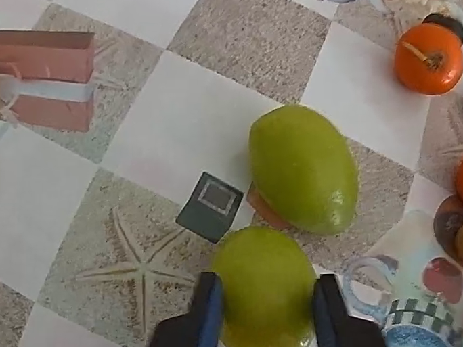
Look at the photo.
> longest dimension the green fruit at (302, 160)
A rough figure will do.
About 5cm
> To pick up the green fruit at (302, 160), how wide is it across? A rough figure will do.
About 4cm
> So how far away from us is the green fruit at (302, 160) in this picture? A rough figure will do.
About 15cm
